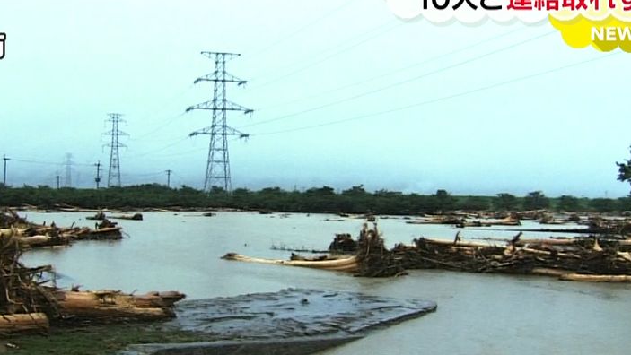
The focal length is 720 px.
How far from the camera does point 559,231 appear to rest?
45459 millimetres

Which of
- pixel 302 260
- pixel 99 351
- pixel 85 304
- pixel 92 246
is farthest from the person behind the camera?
pixel 92 246

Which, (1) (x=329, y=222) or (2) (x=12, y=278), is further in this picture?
(1) (x=329, y=222)

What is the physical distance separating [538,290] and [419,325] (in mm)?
7900

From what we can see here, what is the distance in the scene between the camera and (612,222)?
170 ft

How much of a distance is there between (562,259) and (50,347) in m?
18.2

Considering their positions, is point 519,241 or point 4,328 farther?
point 519,241

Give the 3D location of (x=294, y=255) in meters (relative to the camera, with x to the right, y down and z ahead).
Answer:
(-0.72, 2.66, 24.61)

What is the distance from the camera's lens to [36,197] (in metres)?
76.2

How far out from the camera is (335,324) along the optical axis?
1117 cm

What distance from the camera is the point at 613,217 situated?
77.2 metres

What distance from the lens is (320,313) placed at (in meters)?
12.2

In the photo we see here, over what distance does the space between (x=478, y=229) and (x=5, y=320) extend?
46.6 metres

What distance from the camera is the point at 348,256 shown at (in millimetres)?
23444

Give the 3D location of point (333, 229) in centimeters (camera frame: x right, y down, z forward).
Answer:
(115, 353, 4840)

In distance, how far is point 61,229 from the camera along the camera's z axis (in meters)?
30.4

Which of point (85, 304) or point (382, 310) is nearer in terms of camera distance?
point (85, 304)

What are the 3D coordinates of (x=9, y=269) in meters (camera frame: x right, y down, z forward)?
(-3.98, 1.19, 8.95)

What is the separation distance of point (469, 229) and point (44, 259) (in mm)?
35279

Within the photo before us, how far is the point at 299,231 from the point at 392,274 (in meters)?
24.0

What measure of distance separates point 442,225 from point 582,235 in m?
17.1

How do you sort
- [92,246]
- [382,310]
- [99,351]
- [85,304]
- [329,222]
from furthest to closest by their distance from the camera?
[329,222]
[92,246]
[382,310]
[85,304]
[99,351]

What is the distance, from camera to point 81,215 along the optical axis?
5916 cm
